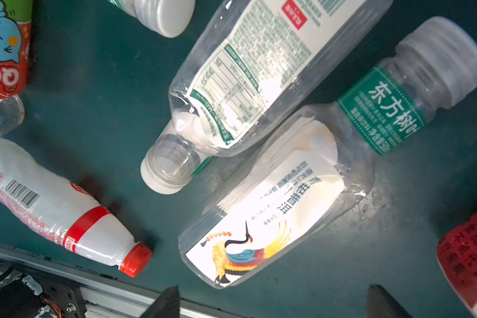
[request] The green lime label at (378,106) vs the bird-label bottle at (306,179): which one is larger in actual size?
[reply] bird-label bottle
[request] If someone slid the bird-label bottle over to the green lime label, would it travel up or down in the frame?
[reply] up
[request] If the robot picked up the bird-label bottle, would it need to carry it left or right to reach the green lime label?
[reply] right
